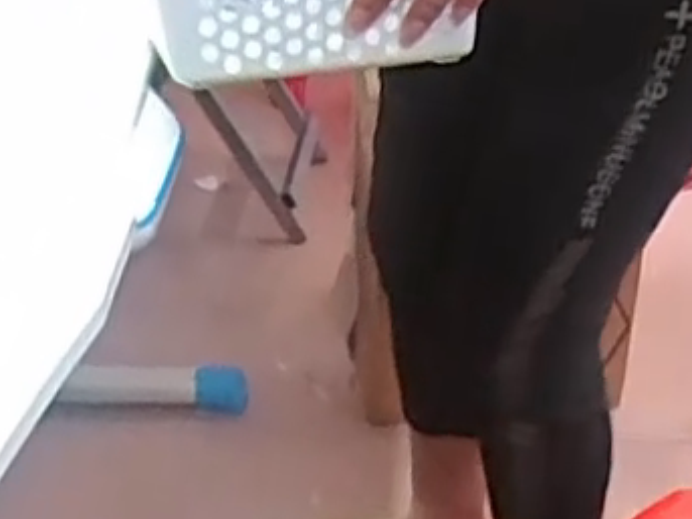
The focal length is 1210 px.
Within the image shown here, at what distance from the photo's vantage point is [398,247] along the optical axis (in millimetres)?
896

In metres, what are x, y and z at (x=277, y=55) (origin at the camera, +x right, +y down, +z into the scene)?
(-0.036, -0.111, 0.666)

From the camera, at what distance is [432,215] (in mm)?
873

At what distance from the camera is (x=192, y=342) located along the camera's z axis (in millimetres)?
1620

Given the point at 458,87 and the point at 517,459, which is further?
the point at 517,459

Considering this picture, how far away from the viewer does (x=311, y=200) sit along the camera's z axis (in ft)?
7.07

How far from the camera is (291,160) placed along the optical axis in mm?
2264

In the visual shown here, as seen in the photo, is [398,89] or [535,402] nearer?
[398,89]

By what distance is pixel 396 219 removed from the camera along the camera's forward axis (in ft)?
2.88

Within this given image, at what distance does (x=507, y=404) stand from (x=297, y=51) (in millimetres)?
406

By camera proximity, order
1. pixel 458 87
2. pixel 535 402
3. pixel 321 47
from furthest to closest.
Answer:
1. pixel 535 402
2. pixel 458 87
3. pixel 321 47

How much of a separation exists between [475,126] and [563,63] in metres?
0.08

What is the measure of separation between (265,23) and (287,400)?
3.260 feet

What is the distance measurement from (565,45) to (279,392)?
3.012 ft

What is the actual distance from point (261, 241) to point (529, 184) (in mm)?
1059

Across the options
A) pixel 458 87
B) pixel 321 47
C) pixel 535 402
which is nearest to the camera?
pixel 321 47

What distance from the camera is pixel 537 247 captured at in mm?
885

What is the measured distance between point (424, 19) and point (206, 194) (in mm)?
1244

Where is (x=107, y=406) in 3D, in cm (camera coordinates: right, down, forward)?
(-28.4, 17.8, 155.1)

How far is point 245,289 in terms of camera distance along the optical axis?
6.001 feet

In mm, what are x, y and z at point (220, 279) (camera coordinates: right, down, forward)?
(-178, 28, 1830)

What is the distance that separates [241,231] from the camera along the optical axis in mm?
1909
